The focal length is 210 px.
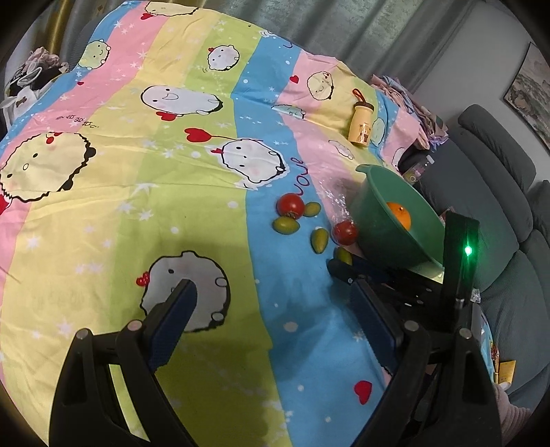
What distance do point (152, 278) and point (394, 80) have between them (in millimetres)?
1062

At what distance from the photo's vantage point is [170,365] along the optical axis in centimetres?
10.2

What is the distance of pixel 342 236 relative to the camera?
24.6cm

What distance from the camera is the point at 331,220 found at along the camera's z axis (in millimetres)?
281

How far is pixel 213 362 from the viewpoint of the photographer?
0.387ft

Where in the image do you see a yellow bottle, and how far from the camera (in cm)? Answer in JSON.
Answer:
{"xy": [360, 126], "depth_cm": 53.8}

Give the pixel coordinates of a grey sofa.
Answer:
[498, 192]

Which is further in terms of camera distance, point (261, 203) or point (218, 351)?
point (261, 203)

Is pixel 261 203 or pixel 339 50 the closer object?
pixel 261 203

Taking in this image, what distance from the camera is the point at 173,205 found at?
18.5 centimetres

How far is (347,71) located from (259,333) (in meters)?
0.689

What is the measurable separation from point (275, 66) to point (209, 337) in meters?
0.568

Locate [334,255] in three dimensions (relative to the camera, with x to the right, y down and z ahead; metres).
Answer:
(0.069, 0.036, 0.240)

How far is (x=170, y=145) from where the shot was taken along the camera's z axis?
0.758 feet

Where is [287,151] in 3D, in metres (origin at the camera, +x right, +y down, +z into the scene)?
(0.021, -0.127, 0.351)

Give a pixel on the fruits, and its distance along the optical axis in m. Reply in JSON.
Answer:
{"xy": [290, 205], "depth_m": 0.231}

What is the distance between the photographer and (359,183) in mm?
401

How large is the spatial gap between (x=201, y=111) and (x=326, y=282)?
13.31 inches

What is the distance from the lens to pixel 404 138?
2.211 ft

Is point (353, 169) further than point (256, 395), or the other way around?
point (353, 169)
